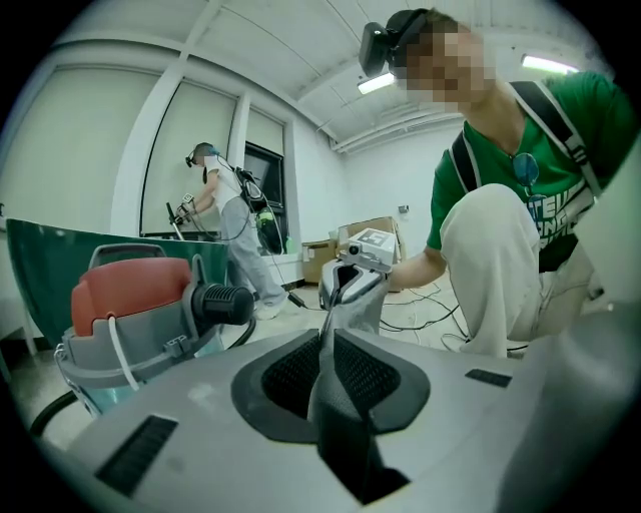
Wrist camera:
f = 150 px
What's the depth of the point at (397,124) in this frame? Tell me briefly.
The camera is separated from the point at (397,124) by 2.04 metres.
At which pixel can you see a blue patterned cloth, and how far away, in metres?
I can't answer that: there isn't a blue patterned cloth in the photo.
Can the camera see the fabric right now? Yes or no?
Yes
